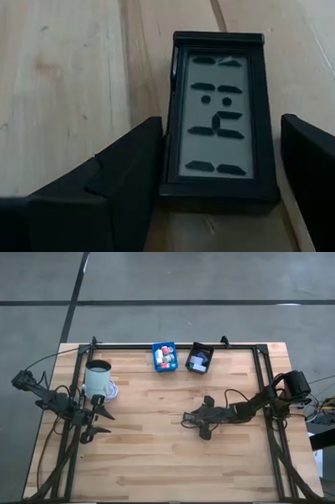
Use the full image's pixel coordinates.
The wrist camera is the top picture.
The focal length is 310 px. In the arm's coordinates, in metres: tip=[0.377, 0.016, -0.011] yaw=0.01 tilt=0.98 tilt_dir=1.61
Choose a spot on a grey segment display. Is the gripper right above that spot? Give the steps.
Grey segment display: at (218, 115)
Going straight down, the gripper lands at: (229, 134)
Error right in the image ≈ -0.003 m
Error up in the image ≈ 0.004 m
Image right, in the arm's axes = (cos(yaw), sin(yaw)) = (cos(0.01), sin(0.01)) = (1.000, 0.010)
Image up, in the arm's axes = (-sin(yaw), cos(yaw)) = (-0.010, 1.000)
Move = error right × image right + error up × image up = -0.003 × (1.000, 0.010) + 0.004 × (-0.010, 1.000) = (-0.003, 0.004) m
Goal = tip + move = (0.377, 0.016) + (-0.003, 0.004) = (0.374, 0.020) m
Distance to move = √((-0.003)² + 0.004²) = 0.005 m
Lined up (within 0.02 m)? 0.005 < 0.02, so yes
